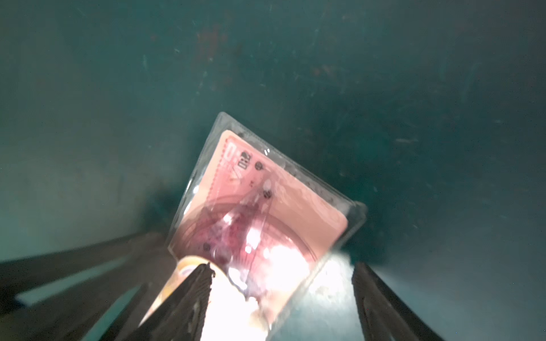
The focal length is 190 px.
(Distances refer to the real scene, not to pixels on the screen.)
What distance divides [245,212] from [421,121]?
0.098m

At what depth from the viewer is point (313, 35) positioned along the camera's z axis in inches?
3.72

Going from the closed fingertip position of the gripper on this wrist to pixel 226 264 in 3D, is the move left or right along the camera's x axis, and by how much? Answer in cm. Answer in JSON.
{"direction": "left", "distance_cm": 3.3}

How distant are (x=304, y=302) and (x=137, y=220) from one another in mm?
128

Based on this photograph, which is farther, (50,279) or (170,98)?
(170,98)

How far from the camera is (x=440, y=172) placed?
0.296 ft

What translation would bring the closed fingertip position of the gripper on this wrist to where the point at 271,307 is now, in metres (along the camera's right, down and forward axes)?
(-0.007, 0.028, 0.023)

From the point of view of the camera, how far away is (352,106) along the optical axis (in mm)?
95

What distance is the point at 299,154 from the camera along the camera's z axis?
105 mm

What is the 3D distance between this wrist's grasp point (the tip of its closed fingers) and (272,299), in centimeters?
3.2

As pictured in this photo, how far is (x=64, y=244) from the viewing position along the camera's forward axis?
16.4 centimetres

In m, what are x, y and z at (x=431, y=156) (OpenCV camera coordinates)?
(0.074, -0.005, 0.090)

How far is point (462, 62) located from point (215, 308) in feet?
0.571

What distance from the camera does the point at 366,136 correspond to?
96 mm

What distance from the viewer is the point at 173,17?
110mm

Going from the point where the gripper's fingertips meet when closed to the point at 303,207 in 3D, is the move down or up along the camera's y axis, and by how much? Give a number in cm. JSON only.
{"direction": "up", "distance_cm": 3.1}

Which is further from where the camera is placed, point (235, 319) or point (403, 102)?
point (235, 319)

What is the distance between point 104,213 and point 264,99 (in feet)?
0.485

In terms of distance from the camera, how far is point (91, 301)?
0.245ft

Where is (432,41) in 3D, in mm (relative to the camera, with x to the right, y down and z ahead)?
(69, -52, 84)

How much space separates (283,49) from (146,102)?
93mm

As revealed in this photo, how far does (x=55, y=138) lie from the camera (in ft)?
0.484

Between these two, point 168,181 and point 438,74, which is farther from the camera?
point 168,181

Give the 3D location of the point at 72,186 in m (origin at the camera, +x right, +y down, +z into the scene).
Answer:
(-0.161, 0.013, 0.151)

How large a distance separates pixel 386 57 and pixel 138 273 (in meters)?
0.152
